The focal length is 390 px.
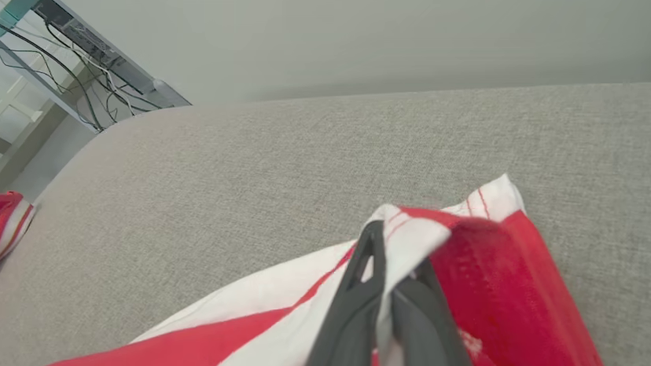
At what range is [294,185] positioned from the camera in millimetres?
235

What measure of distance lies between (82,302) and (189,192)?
0.101 m

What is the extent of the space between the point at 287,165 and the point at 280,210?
0.122ft

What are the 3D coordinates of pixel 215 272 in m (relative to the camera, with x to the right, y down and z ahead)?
(-0.059, 0.050, 0.221)

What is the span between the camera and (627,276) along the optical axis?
108 mm

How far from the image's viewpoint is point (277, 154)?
0.266m

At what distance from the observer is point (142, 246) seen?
11.33 inches

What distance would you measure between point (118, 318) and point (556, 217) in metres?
0.248

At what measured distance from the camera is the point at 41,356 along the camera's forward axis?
0.884 feet

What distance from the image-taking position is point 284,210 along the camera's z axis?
0.731 ft

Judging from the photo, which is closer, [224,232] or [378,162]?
[378,162]

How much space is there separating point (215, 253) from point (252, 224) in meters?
0.027

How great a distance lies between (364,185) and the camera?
20.0 cm

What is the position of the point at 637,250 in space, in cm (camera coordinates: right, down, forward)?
(10.1, 2.2, 11.1)

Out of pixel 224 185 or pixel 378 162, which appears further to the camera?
pixel 224 185

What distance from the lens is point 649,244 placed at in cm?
11.1

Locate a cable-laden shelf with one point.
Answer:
[63,31]

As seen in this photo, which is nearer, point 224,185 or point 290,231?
point 290,231
